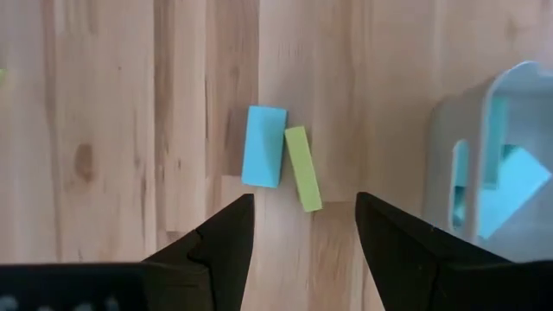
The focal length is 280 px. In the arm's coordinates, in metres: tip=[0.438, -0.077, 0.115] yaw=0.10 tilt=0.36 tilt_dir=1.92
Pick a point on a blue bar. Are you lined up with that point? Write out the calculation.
Blue bar: at (263, 146)
Where the gripper would land: (308, 181)
Error right in the image ~ -0.034 m
Error up in the image ~ 0.024 m
Image right, in the arm's axes = (cos(yaw), sin(yaw)) = (cos(0.10), sin(0.10)) = (0.995, 0.100)
Image up, in the arm's axes = (-sin(yaw), cos(yaw)) = (-0.100, 0.995)
Move = error right * image right + error up * image up = -0.034 * (0.995, 0.100) + 0.024 * (-0.100, 0.995) = (-0.036, 0.020) m
Target = tip + move = (0.438, -0.077) + (-0.036, 0.020) = (0.402, -0.057) m
Distance to move = sqrt((-0.036)**2 + 0.020**2) = 0.041 m
Lined up (within 0.02 m)? 0.041 >= 0.02, so no
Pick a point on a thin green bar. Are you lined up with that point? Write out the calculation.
Thin green bar: at (304, 168)
Where the gripper would land: (308, 181)
Error right in the image ~ -0.002 m
Error up in the image ~ 0.008 m
Image right, in the arm's axes = (cos(yaw), sin(yaw)) = (cos(0.10), sin(0.10)) = (0.995, 0.100)
Image up, in the arm's axes = (-sin(yaw), cos(yaw)) = (-0.100, 0.995)
Move = error right * image right + error up * image up = -0.002 * (0.995, 0.100) + 0.008 * (-0.100, 0.995) = (-0.003, 0.008) m
Target = tip + move = (0.438, -0.077) + (-0.003, 0.008) = (0.435, -0.069) m
Distance to move = sqrt((-0.003)**2 + 0.008**2) = 0.009 m
Lined up (within 0.02 m)? 0.009 < 0.02, so yes
